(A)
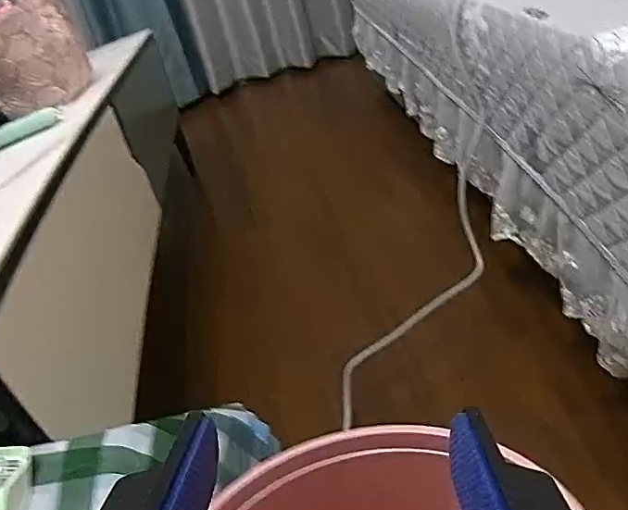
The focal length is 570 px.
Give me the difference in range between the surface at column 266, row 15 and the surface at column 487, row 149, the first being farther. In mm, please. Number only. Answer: 1194
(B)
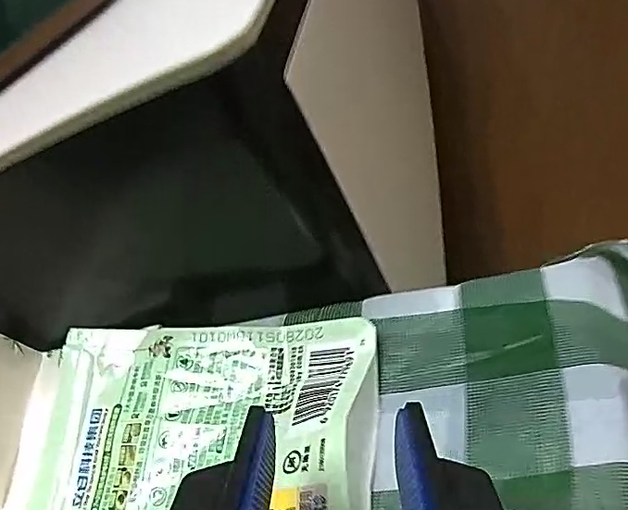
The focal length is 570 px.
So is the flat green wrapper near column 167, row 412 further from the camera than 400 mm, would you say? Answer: no
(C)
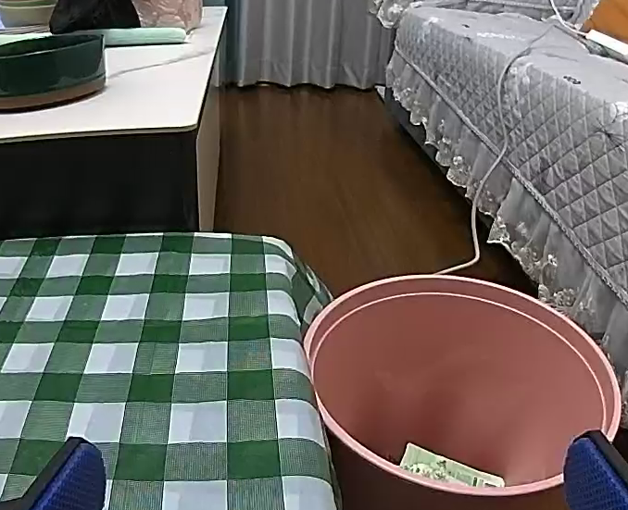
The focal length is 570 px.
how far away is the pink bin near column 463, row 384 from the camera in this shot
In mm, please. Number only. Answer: 542
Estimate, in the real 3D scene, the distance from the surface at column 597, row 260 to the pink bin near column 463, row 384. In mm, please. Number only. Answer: 319
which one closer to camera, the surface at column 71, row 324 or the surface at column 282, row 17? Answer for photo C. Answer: surface at column 71, row 324
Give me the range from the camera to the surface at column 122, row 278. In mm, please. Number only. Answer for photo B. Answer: 197
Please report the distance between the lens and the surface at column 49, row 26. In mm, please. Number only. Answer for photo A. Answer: 750
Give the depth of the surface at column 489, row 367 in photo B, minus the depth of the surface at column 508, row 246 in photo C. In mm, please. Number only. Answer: -811
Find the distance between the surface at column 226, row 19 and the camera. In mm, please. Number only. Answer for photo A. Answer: 1969
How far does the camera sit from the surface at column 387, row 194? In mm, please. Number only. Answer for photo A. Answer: 1153
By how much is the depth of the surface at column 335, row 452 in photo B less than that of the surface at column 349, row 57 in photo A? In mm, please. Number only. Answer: 1949
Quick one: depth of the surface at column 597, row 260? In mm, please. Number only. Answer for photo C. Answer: 712
